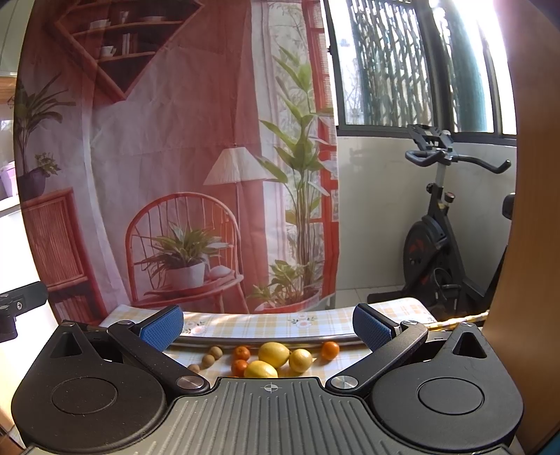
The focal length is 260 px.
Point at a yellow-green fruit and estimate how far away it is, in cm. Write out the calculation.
Position in the image: (273, 352)
Edges: (260, 347), (287, 360)
Size in pixels = sqrt((287 - 260)^2 + (360 - 347)^2) = 30 px
Actual size: about 5.7 cm
Distance from the camera = focal length * actual size / size in pixels = 260 * 5.7 / 30 = 49.4 cm
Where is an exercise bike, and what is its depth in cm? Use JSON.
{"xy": [436, 280], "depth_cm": 80.1}
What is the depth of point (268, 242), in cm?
101.1
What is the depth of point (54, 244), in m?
0.601
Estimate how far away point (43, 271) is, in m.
0.595
